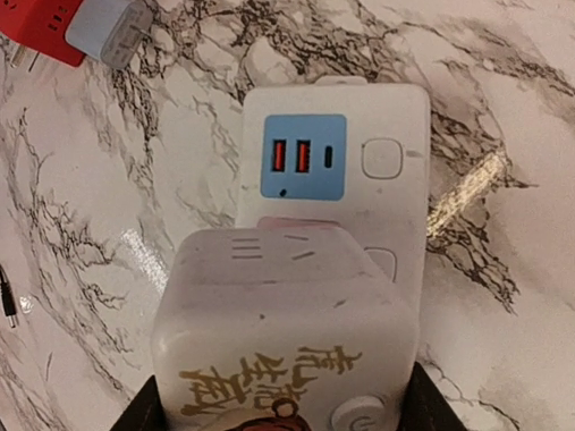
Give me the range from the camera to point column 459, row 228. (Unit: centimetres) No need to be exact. about 16 cm
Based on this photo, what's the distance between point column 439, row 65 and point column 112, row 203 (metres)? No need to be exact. about 0.19 m
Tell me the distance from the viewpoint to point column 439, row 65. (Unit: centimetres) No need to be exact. about 17 cm
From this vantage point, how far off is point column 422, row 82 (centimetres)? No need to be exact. about 17 cm
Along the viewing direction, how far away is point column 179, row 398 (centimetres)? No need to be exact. about 7 cm
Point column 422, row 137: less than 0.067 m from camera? no
